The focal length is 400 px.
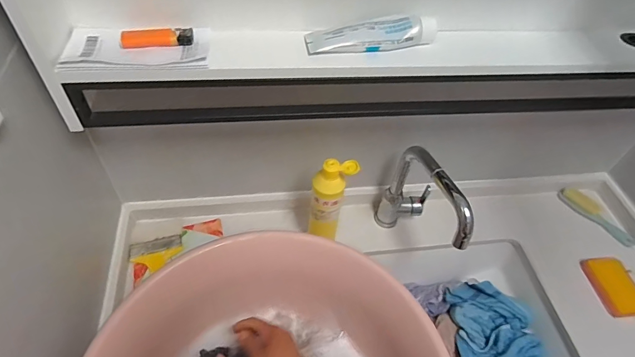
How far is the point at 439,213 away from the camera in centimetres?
78.8

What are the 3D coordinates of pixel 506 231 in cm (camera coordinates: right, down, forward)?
(44.0, 12.2, 92.3)

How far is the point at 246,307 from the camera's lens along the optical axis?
2.025 feet

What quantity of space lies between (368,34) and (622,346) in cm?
83.1

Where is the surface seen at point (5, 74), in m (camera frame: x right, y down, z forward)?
(-0.327, -0.109, 0.417)

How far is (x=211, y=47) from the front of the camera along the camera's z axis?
1.617ft

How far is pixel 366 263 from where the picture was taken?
0.546 m

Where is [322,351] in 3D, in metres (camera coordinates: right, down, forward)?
(0.008, 0.263, 0.601)

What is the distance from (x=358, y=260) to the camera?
55.0 cm

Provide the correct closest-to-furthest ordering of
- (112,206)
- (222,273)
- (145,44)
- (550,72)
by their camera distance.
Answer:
(145,44), (550,72), (222,273), (112,206)

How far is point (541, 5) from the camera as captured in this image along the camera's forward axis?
602 millimetres

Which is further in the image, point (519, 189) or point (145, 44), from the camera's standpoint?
point (519, 189)

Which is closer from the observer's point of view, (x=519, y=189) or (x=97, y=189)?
(x=97, y=189)

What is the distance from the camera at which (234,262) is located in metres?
0.576

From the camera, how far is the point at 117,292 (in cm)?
65.6

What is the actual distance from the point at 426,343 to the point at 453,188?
0.723 feet

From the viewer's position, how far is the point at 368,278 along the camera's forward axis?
0.551m

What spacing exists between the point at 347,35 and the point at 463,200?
279mm

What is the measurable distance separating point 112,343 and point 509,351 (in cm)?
64.4

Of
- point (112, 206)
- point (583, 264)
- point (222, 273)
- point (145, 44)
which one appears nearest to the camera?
point (145, 44)

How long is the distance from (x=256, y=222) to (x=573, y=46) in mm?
608

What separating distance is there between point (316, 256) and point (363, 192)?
0.906 ft

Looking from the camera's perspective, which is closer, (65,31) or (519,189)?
(65,31)
